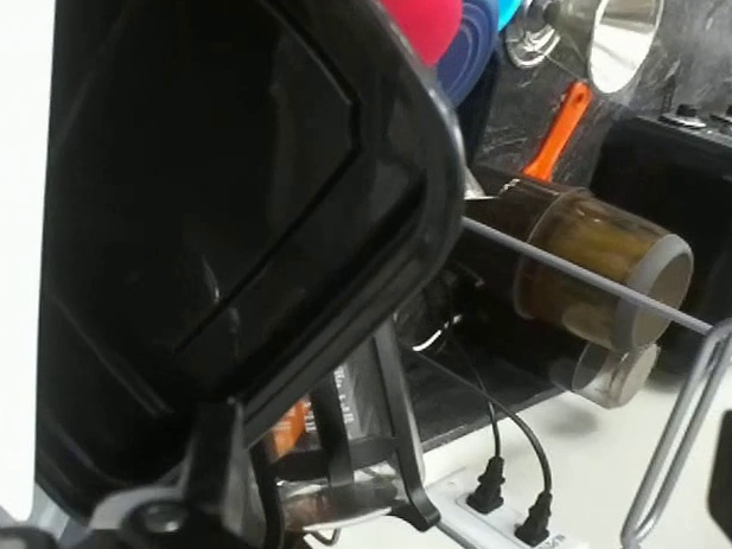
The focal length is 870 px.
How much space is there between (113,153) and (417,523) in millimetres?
266

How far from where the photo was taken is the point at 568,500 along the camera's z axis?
2.415 ft

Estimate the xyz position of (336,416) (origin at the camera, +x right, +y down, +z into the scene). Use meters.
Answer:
(-0.015, 0.072, 0.433)

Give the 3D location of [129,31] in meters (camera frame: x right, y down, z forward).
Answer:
(-0.073, -0.075, 0.271)

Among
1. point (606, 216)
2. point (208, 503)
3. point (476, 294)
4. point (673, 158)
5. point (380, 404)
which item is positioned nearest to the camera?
point (208, 503)

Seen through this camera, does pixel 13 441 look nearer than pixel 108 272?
Yes

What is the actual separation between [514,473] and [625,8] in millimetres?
405

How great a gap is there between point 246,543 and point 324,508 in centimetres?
35.5

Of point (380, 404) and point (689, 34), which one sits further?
point (689, 34)

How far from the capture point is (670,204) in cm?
99.6

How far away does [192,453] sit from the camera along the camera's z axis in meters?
0.133

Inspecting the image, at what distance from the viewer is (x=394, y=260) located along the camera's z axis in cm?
21.5

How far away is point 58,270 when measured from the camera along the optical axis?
0.320m

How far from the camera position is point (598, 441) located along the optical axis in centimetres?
84.1

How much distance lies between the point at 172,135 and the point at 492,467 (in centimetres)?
47.8

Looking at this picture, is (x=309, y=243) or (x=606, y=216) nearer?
(x=309, y=243)

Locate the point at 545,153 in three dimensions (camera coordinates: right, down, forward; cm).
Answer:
(18.0, -12.2, 90.3)

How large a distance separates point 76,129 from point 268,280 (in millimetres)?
93

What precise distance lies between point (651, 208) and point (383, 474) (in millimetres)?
658

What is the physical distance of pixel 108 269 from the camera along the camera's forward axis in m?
0.305

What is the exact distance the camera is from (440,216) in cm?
20.2

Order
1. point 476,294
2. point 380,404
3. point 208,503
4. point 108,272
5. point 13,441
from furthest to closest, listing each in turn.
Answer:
point 476,294 → point 380,404 → point 108,272 → point 13,441 → point 208,503

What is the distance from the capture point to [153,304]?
297 mm
